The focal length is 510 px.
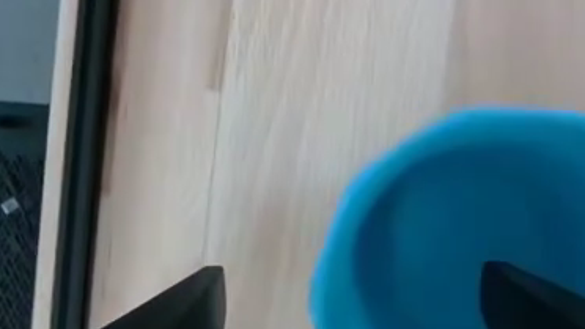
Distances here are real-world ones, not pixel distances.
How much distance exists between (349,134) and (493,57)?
0.064m

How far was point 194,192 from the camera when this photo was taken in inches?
14.58

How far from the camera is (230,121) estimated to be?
21.8 cm

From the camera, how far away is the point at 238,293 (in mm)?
217

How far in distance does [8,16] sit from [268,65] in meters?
1.325

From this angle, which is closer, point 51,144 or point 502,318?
point 502,318

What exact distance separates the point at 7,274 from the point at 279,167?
619mm

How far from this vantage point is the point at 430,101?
207mm

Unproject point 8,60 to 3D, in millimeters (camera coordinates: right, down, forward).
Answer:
(-707, -257, 1298)

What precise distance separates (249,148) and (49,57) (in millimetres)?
1241

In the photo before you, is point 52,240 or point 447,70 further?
point 52,240

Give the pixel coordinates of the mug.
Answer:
(425, 279)

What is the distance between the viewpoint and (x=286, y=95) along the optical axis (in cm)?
21.5

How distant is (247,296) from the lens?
21.6cm

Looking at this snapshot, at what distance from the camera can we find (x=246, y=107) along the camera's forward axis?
21.7 cm

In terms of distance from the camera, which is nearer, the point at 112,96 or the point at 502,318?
the point at 502,318

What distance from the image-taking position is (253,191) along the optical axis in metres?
0.216

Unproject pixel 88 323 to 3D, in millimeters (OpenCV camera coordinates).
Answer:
(-154, 120, 380)
